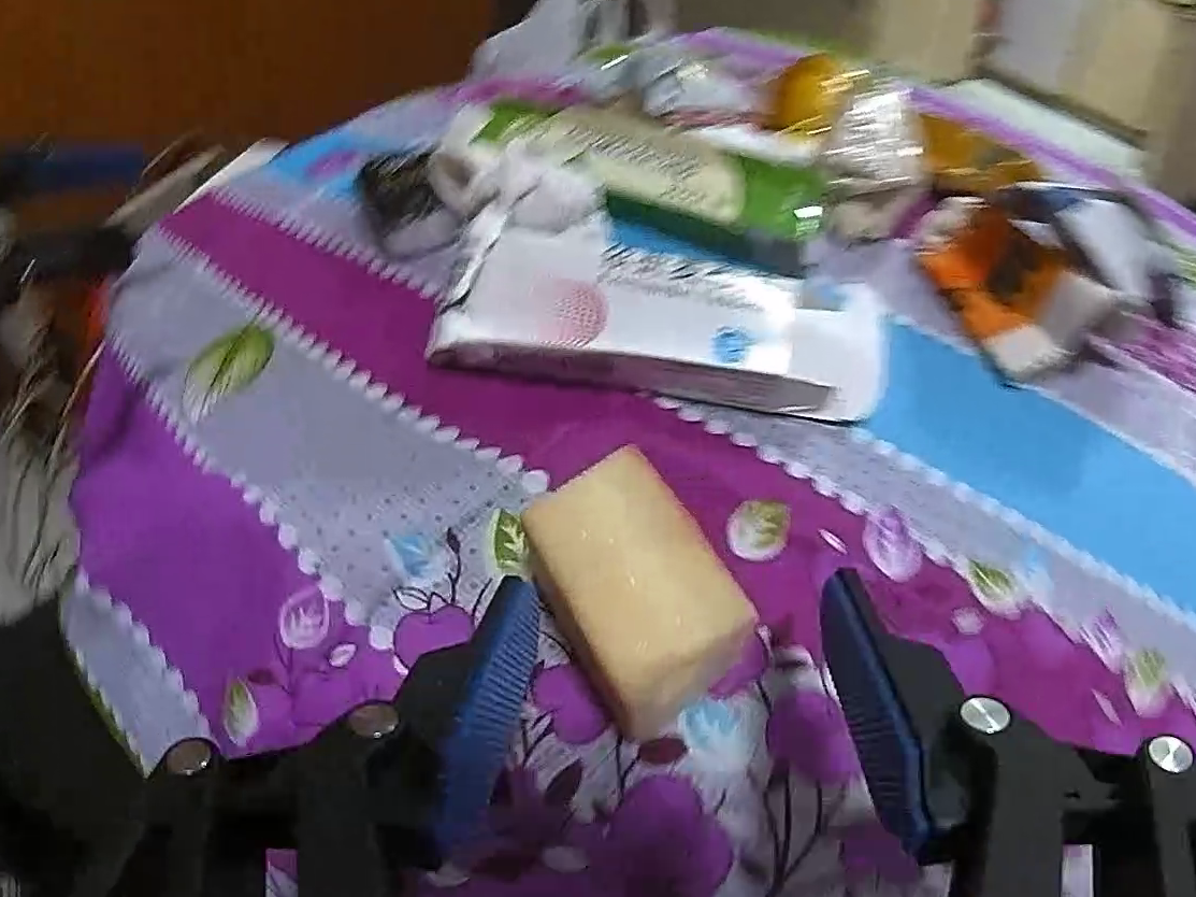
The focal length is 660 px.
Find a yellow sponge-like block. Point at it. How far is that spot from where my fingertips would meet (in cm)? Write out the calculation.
Where the fingertips would meet: pixel (687, 613), depth ≈ 12.9 cm
Yellow sponge-like block: pixel (632, 582), depth ≈ 12.3 cm
Ahead = object depth − fingertip depth = 12.3 − 12.9 = -0.6 cm
Right of the fingertips ≈ -1.1 cm
Down from the fingertips ≈ -0.8 cm
Straight-line distance = √(ahead² + right² + down²) = √((-0.6)² + (-1.1)² + (-0.8)²) = 1.5 cm
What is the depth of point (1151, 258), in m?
0.20
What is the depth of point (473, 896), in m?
0.10
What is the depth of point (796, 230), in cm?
22.2
